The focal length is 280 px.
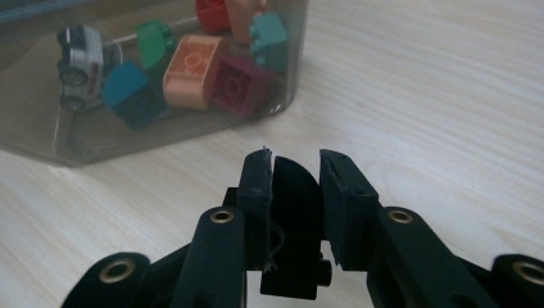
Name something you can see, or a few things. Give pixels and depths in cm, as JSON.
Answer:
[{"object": "small toy car", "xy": [80, 58], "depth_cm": 18.7}]

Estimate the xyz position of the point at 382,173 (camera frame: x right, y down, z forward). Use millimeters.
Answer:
(74, 13, 185)

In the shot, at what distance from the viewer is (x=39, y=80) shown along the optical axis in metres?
0.13

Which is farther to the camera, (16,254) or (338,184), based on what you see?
(16,254)

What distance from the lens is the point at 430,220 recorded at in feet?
0.56

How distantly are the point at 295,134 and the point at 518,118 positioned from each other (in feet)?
0.51

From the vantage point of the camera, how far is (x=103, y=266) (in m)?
0.06

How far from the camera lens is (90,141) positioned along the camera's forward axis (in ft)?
0.65

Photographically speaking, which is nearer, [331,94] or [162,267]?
[162,267]

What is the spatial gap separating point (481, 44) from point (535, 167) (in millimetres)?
105

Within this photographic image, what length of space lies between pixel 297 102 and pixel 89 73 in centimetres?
14.6

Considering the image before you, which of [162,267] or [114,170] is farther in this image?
[114,170]

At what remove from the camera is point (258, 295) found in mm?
162

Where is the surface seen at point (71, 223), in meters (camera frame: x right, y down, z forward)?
(-0.139, 0.049, 0.193)

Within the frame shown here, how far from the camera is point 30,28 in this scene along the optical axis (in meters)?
0.09

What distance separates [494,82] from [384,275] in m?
0.21

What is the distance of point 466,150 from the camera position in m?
0.19

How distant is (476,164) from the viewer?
7.13 inches
